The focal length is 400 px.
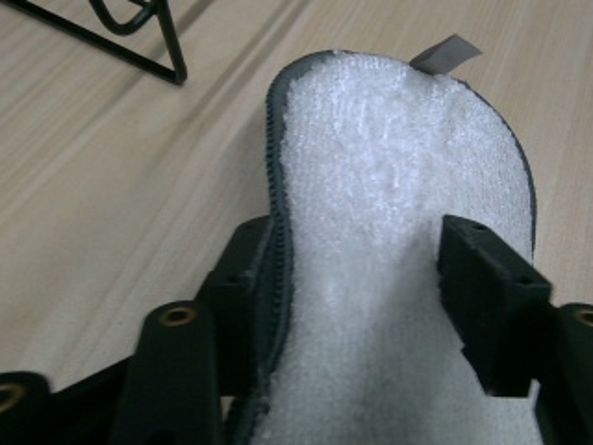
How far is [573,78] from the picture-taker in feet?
0.558

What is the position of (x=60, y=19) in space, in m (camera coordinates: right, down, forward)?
(-0.091, -0.078, 0.161)

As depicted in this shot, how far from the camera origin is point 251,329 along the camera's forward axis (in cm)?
7.1

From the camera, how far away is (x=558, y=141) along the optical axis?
0.510 feet

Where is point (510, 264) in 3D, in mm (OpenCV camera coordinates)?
(40, 8, 72)

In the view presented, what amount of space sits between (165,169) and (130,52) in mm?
52

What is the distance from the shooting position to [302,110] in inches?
4.64

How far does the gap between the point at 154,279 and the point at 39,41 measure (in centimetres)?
10.6

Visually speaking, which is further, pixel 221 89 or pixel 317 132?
pixel 221 89

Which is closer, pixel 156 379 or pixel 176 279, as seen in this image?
pixel 156 379

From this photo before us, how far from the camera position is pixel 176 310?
2.76 inches

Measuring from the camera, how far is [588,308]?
0.064 metres

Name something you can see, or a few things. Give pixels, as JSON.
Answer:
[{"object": "insole", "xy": [386, 212]}]

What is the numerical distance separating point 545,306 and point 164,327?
64 mm

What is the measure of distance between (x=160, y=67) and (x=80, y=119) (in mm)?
34

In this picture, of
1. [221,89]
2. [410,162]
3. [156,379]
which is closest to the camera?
[156,379]

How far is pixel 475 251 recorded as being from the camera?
0.258ft

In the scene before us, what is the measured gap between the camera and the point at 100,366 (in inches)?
4.50
